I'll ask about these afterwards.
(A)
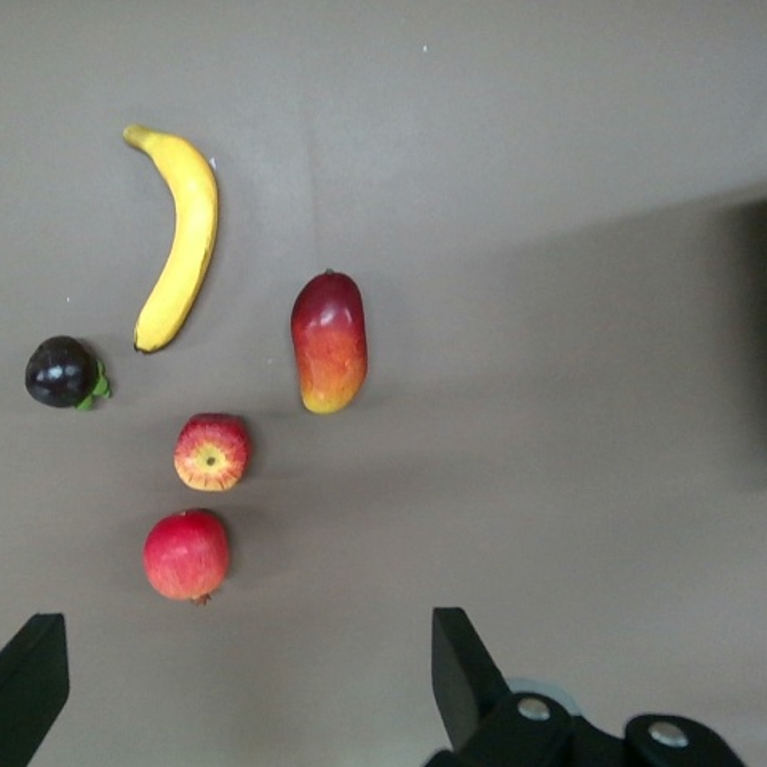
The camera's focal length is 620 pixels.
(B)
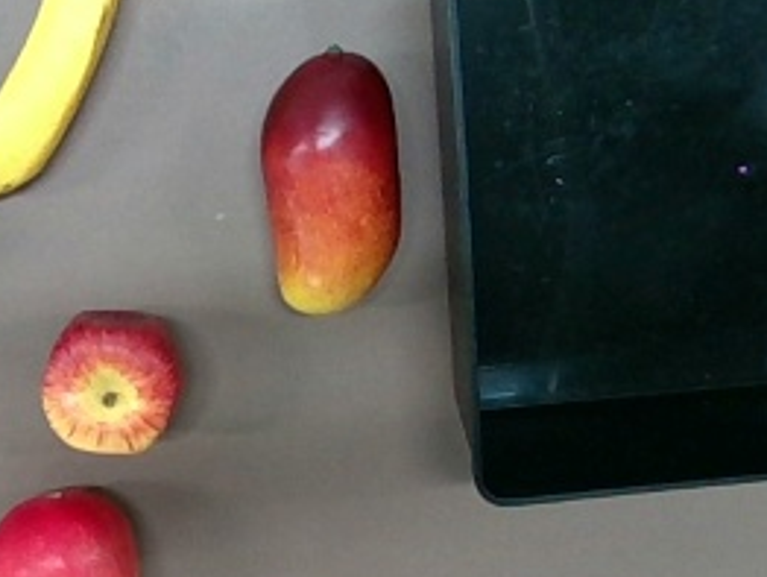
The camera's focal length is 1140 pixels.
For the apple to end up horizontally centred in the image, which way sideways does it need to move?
right

